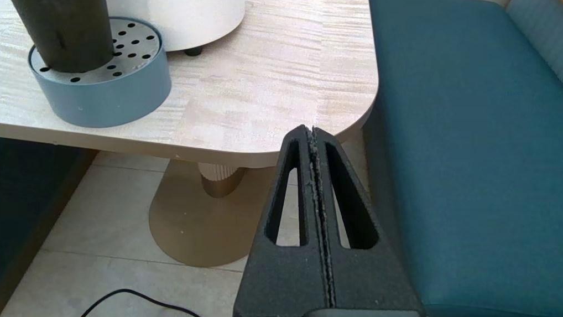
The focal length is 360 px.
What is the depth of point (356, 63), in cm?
42.5
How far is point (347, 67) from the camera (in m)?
0.419
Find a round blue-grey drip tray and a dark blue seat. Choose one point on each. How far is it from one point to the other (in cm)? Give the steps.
Round blue-grey drip tray: pixel (104, 97), depth ≈ 31.2 cm
Dark blue seat: pixel (499, 177), depth ≈ 71.7 cm
Gap across the image ≈ 61.4 cm
Depth gap = 71.7 − 31.2 = 40.5 cm
Straight-line distance = √(gap across the image² + depth gap²) = √(61.4² + 40.5²) = 73.6 cm
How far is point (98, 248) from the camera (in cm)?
103.5
